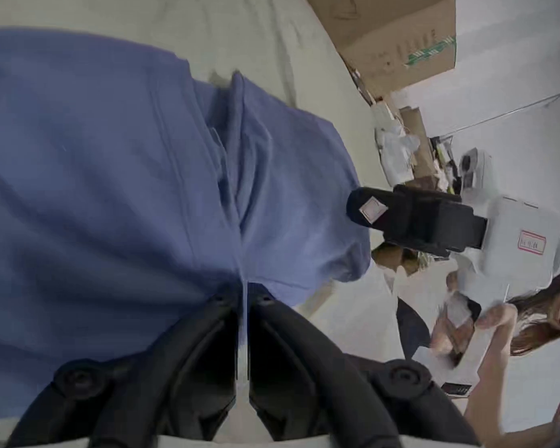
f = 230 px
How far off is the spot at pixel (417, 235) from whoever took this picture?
15.9 centimetres.
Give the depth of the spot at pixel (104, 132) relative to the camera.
7.8 centimetres.
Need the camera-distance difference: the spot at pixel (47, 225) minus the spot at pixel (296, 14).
-30.0 centimetres.
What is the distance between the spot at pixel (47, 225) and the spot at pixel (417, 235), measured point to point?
22.5 centimetres.
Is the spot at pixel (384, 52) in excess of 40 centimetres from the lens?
Yes.
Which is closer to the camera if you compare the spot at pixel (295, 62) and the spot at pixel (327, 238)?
The spot at pixel (327, 238).
